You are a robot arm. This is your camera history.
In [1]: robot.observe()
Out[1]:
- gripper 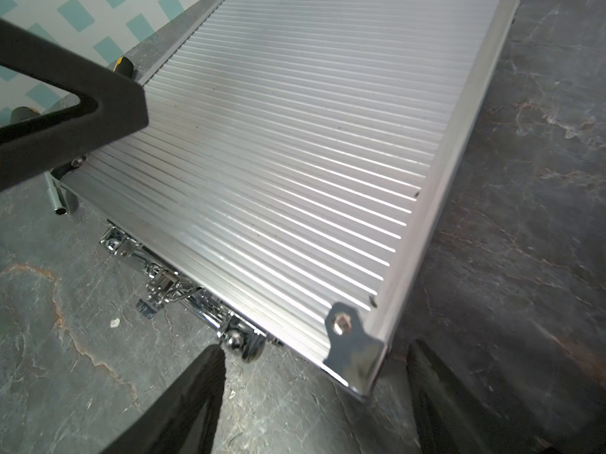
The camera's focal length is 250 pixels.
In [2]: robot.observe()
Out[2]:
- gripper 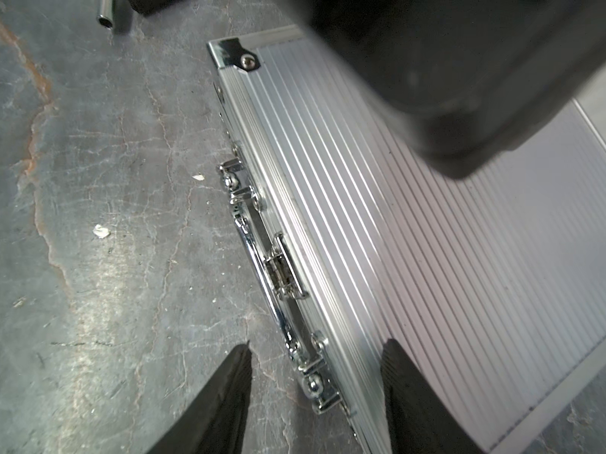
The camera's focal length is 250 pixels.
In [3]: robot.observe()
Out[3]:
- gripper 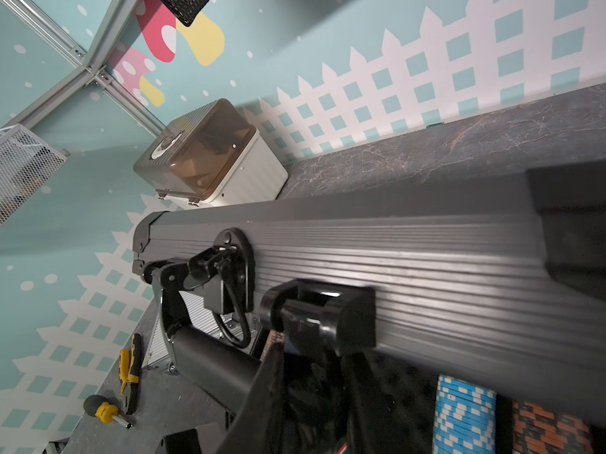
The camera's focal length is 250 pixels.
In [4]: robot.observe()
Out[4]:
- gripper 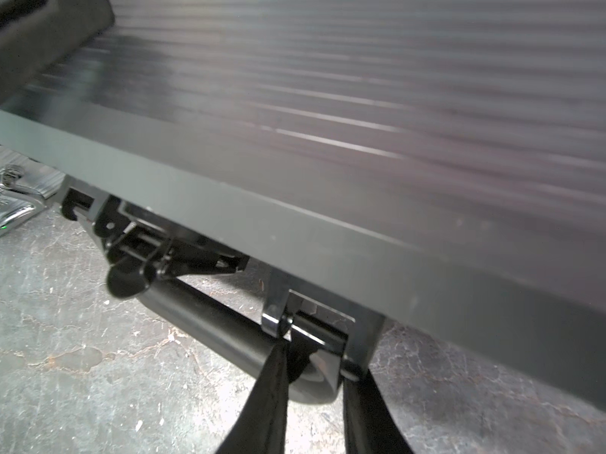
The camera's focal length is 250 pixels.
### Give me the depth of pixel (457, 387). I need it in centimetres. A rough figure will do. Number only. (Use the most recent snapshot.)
12

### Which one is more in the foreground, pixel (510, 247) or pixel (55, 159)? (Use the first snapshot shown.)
pixel (55, 159)

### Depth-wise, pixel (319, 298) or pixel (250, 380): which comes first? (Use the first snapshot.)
pixel (319, 298)

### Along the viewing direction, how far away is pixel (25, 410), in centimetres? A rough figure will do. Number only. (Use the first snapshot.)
19

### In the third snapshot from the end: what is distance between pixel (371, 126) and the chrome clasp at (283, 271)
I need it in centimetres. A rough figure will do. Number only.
8

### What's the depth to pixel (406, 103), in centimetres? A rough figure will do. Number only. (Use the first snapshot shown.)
12

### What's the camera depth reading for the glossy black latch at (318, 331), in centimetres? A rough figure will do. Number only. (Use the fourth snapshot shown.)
8

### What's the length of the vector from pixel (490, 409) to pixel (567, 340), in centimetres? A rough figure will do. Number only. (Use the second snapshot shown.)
6

